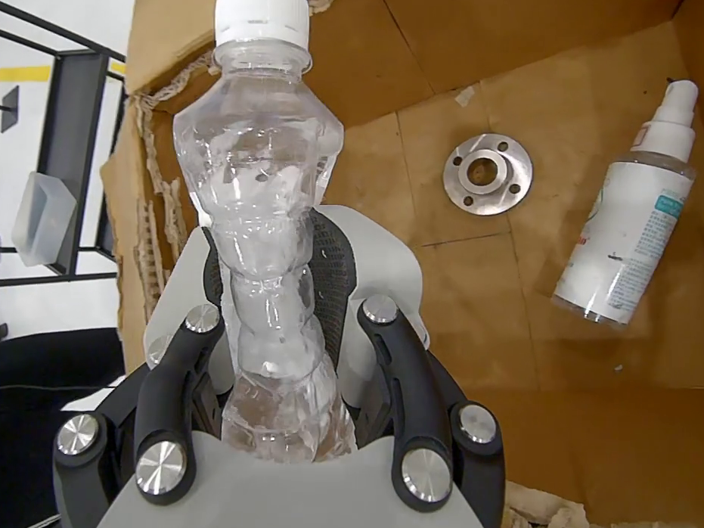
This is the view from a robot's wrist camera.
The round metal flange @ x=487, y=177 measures 5.8cm across.
